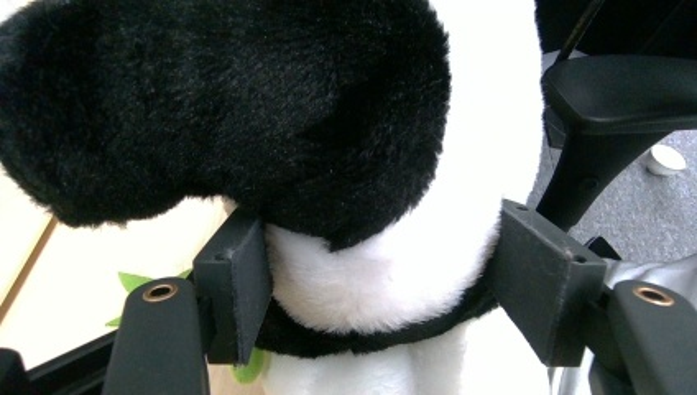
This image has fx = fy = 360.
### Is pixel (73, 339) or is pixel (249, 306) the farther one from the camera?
Pixel (73, 339).

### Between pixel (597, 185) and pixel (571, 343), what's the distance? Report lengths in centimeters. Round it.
46 centimeters.

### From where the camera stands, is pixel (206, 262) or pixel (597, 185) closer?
Pixel (206, 262).

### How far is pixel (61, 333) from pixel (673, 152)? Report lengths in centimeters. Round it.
169 centimeters.

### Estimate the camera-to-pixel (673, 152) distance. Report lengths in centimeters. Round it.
125 centimeters.

